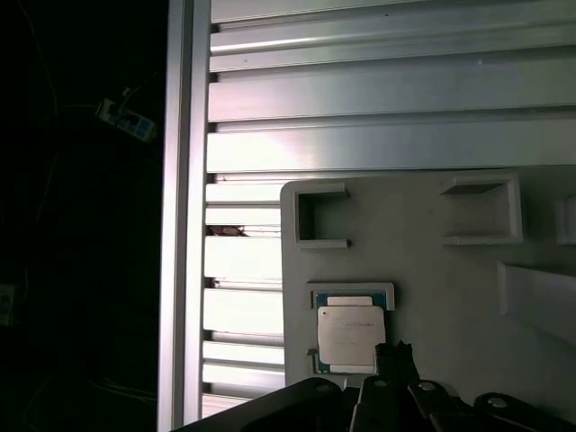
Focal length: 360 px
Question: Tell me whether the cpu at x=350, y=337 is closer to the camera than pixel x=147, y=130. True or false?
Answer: true

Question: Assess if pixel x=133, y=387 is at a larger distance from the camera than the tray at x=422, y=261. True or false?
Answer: true

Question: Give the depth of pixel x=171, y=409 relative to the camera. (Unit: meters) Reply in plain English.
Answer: Measured from the camera, pixel x=171, y=409 is 0.265 m away.

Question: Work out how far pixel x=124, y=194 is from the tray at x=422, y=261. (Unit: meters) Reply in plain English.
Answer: Pixel x=124, y=194 and the tray at x=422, y=261 sit about 1.252 m from each other.

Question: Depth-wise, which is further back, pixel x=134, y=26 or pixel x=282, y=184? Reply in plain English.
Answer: Comparing pixel x=282, y=184 and pixel x=134, y=26, the more distant object is pixel x=134, y=26.

